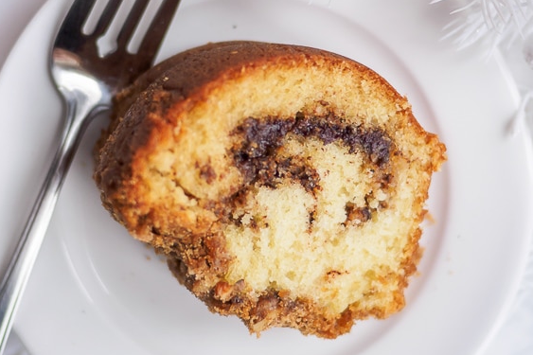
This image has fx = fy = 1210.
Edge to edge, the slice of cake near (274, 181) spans 0.091 m.
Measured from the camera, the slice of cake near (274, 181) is 0.330 m away.
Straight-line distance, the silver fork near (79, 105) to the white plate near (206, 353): 0.085 m.
